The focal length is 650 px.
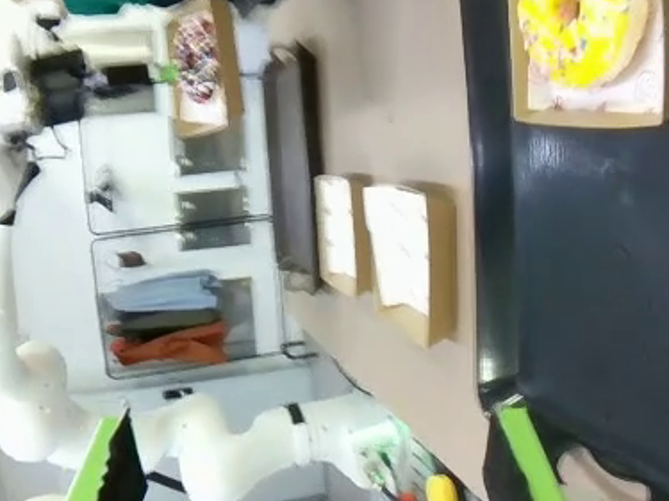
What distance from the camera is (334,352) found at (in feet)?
3.233

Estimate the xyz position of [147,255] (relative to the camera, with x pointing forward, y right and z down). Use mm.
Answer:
(4470, -1337, 40)

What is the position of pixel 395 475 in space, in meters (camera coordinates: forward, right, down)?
(1.103, 0.111, 0.402)

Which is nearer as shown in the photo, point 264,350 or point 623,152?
point 623,152

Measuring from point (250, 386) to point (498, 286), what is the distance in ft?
14.794

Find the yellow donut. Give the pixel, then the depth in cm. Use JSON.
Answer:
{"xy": [582, 2], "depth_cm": 30.7}

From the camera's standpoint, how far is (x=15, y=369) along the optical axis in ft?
2.705

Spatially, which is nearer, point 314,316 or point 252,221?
point 314,316

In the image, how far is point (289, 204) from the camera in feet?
3.663

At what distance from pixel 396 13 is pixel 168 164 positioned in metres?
4.037

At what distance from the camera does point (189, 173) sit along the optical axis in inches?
177.80

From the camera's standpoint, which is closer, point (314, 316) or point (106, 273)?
point (314, 316)

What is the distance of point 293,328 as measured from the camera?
4907 millimetres

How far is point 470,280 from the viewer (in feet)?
1.823

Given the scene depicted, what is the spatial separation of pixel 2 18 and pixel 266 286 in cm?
278.9

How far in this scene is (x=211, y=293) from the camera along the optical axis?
4655 mm

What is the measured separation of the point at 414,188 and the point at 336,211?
0.687 ft

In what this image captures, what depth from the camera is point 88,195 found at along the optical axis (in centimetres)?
426.4
